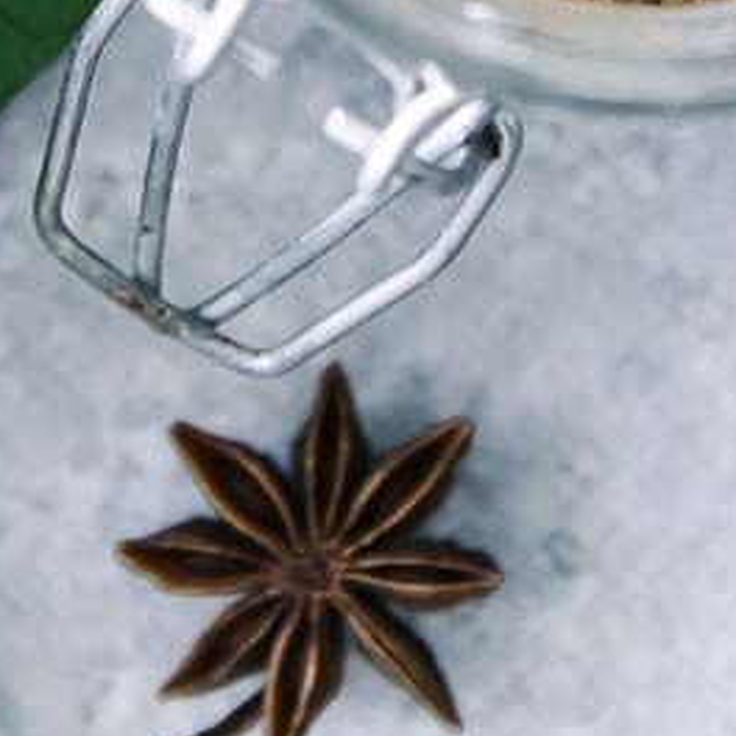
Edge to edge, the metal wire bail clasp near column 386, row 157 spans 3.0 cm.
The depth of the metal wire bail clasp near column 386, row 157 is 30.1 cm.
